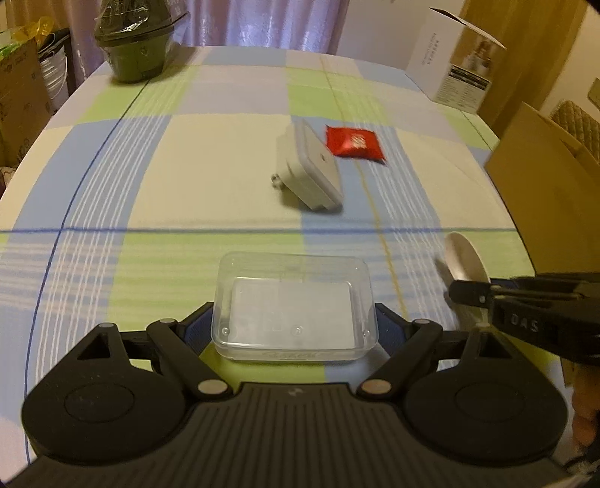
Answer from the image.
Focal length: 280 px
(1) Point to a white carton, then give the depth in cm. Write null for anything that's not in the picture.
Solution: x=449, y=68, 39.2 centimetres
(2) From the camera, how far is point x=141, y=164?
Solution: The range from the camera to point x=141, y=164 is 24.2 centimetres.
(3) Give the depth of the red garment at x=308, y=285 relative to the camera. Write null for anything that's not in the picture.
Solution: null
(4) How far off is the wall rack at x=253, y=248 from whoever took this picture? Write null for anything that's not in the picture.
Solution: null
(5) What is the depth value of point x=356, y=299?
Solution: Point x=356, y=299 is at a depth of 14.1 centimetres.
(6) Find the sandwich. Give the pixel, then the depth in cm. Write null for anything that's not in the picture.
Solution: null
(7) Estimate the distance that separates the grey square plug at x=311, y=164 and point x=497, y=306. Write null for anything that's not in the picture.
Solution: From the grey square plug at x=311, y=164 to point x=497, y=306 it is 15.9 centimetres.
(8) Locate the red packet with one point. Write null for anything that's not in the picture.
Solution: x=354, y=145
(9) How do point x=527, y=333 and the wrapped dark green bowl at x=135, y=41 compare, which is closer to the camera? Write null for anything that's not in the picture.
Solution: Comparing how far point x=527, y=333 and the wrapped dark green bowl at x=135, y=41 are from the camera, the nearer is point x=527, y=333.
